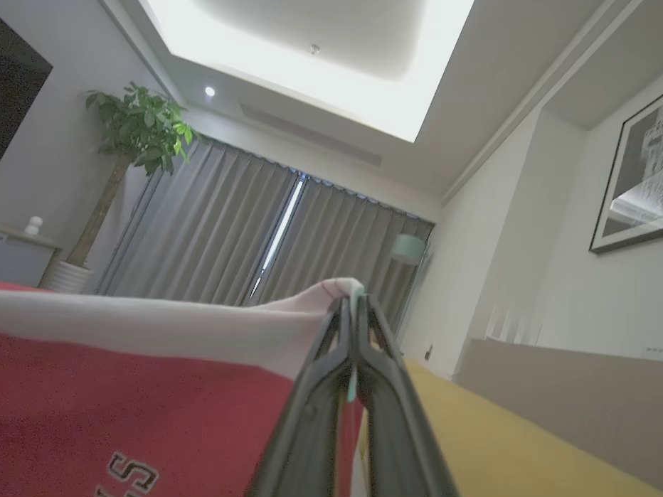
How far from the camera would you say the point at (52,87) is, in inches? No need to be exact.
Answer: Roughly 99in from the viewpoint.
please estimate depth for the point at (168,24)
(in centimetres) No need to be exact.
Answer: Close to 284cm.
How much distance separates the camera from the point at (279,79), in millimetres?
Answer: I'd say 2948mm.
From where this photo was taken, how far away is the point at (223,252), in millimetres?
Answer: That's 3628mm.
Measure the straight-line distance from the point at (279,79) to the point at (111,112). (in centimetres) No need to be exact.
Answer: About 134cm apart.
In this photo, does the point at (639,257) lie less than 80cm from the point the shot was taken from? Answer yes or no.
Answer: no
